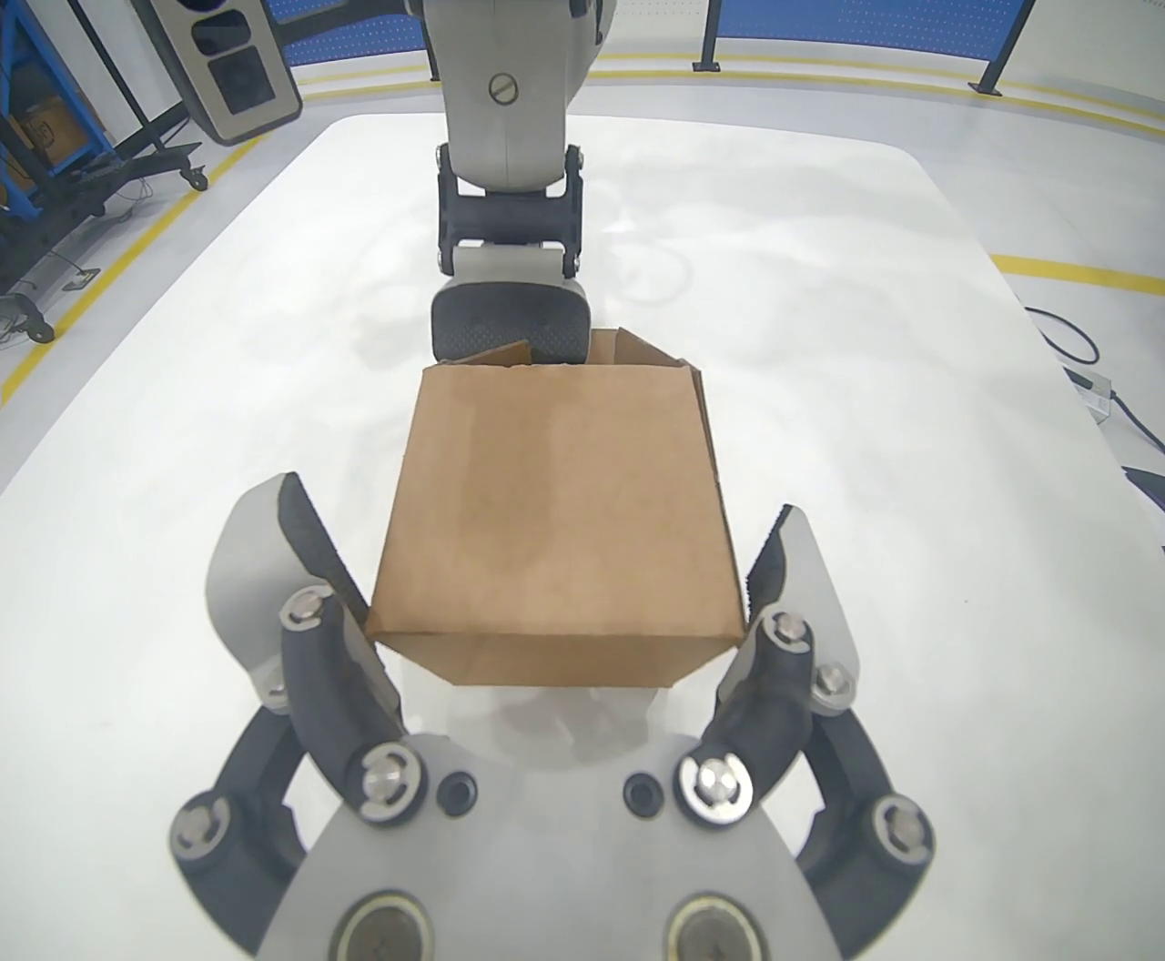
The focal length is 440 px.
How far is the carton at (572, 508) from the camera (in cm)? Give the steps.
True size: about 8.0 cm
Edges: (393, 506), (723, 510)
Apparent size = sqrt((723 - 393)^2 + (510 - 506)^2) = 330 px
Distance from the camera = focal length * true size / apparent size = 440 * 8.0 / 330 = 10.7 cm
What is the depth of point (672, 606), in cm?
9.1
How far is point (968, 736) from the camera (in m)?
0.145
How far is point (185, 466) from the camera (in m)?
0.214
